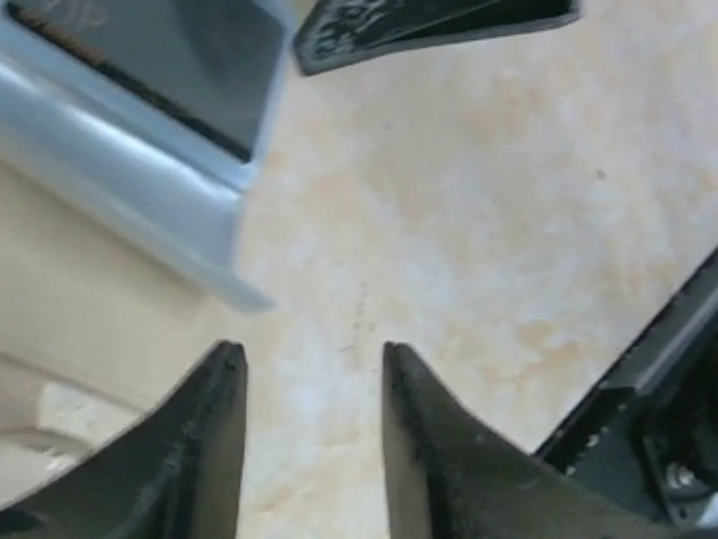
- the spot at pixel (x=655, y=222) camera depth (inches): 18.6
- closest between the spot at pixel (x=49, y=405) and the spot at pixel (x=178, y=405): spot at pixel (x=178, y=405)
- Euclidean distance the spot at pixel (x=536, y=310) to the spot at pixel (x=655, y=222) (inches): 5.3
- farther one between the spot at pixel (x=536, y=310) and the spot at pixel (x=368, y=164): spot at pixel (x=536, y=310)
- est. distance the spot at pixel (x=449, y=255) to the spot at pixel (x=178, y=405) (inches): 9.5
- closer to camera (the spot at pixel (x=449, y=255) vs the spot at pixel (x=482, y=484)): spot at pixel (x=482, y=484)
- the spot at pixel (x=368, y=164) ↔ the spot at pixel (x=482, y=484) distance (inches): 9.3
